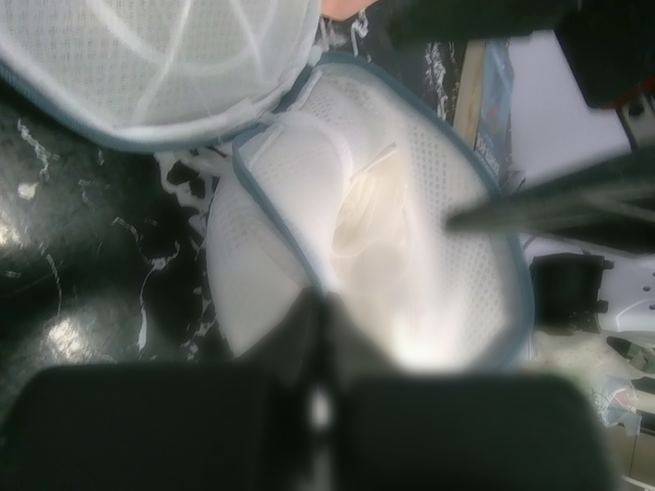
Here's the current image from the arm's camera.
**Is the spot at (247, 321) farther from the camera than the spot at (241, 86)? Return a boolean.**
false

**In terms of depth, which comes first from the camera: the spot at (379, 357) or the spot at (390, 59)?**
the spot at (379, 357)

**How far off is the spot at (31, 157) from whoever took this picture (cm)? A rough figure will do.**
14 centimeters

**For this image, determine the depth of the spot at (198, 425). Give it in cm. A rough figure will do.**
3 centimeters

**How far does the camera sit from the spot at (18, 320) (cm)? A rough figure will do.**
14 centimeters

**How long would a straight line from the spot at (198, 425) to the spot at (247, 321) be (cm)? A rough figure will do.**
14 centimeters

